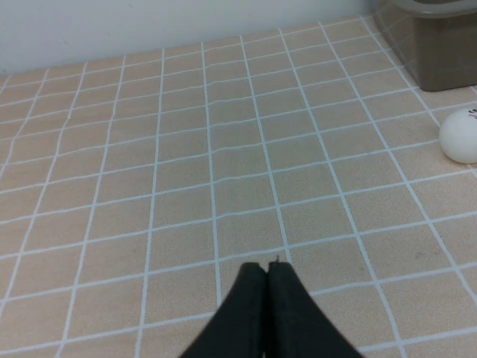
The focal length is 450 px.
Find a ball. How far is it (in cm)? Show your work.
Pixel: (468, 132)
Edge pixels: (469, 108), (469, 163)
Size in pixels = 163 - 108 = 55 px
Real size: about 3.8 cm
Distance = focal length * real size / size in pixels = 450 * 3.8 / 55 = 31.1 cm
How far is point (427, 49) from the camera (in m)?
0.356
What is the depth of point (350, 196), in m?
0.312
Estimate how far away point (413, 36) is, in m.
0.355
